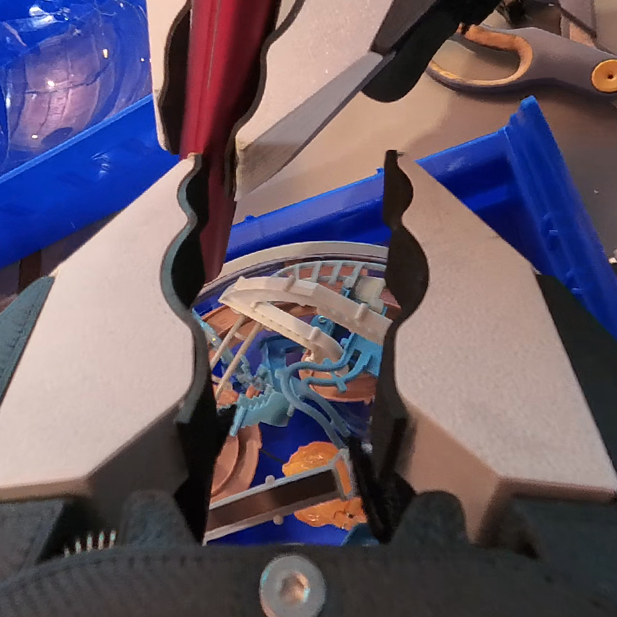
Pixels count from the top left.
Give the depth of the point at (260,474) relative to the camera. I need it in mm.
251 mm
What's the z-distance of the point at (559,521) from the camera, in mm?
64 mm
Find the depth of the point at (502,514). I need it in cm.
6.8 cm
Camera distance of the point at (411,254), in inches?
3.9 in
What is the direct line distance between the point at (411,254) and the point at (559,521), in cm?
4.9 cm
